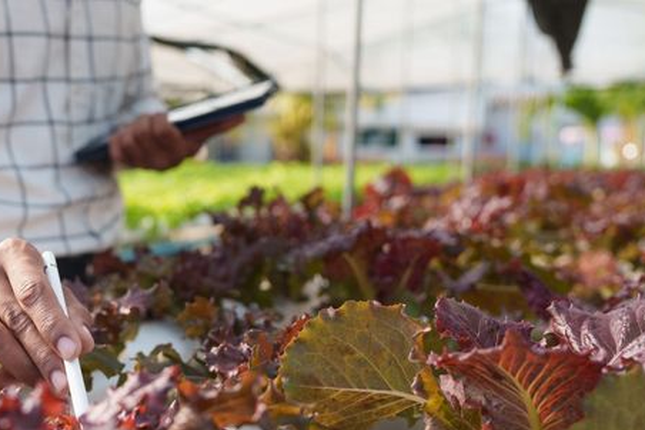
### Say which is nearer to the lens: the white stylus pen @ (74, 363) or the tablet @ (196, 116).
the white stylus pen

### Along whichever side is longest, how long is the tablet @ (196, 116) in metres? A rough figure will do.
0.25 metres

